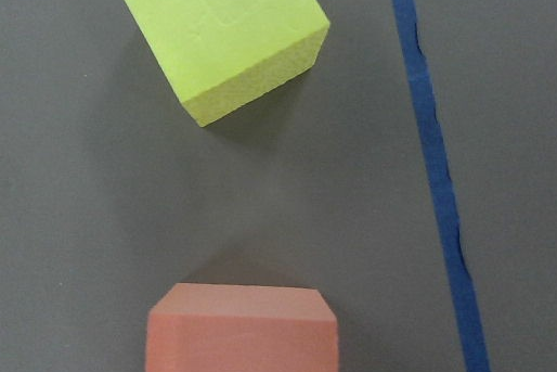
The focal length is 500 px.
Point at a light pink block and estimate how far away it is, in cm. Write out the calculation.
Location: (209, 330)
Opposite edges: (149, 330), (337, 330)
Size in pixels = 337 - 149 = 188 px
True size ~ 5.9 cm
Distance = focal length * true size / size in pixels = 500 * 5.9 / 188 = 15.7 cm
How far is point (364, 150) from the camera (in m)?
0.23
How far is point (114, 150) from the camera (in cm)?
23.9
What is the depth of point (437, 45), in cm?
23.5
